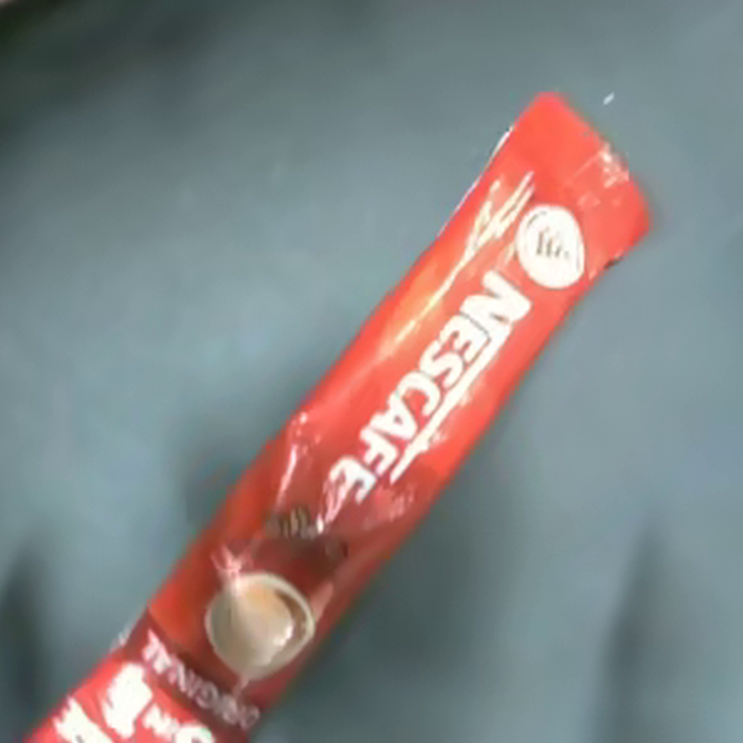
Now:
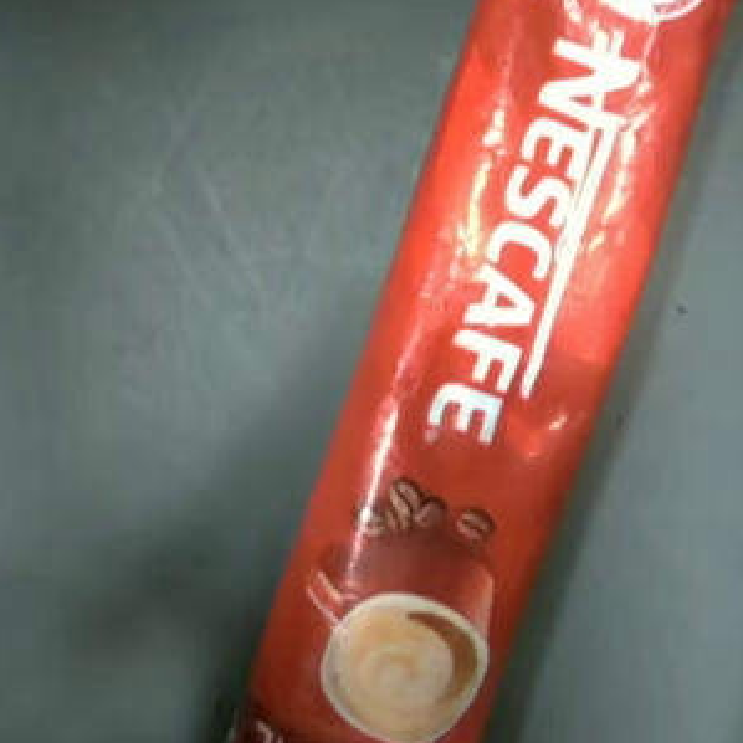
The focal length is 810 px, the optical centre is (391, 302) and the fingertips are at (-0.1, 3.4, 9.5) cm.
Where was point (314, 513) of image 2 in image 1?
[229, 512]
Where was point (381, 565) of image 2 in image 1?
[269, 554]
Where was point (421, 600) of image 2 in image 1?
[287, 585]
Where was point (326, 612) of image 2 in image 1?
[224, 573]
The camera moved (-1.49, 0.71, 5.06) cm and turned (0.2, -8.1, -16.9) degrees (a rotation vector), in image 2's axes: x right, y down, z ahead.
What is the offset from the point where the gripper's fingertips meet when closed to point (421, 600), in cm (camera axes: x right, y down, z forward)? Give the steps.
Same point in image 1: (287, 585)
Lens distortion: small
Without the rotation = (287, 585) rotated by (-0.2, 8.1, 16.9) degrees = (323, 559)
Disparity in x = 323 - 421 = -98 px
Pixels from centre = 323 - 391 = -68 px
Depth = (focal length * move right - pixels from centre * move ahead) / disparity = (810 * (-1.49) - (-68) * 5.06) / (-98) = (-1206.9 - (-344.08)) / (-98) = -862.82 / (-98) = 8.8 cm
Right of the camera = (x - centre x) * depth / focal length = (421 - 391) * 8.8 / 810 = 0.3 cm
Down from the camera = (y - centre y) * depth / focal length = (600 - 302) * 8.8 / 810 = 3.2 cm
From the fingertips = (right, down, depth) - fingertips = (0.3, 3.2, 8.8) - (-0.1, 3.4, 9.5) = (0.4, -0.2, -0.7) cm
If I closed now, would that point be between the fingertips? yes
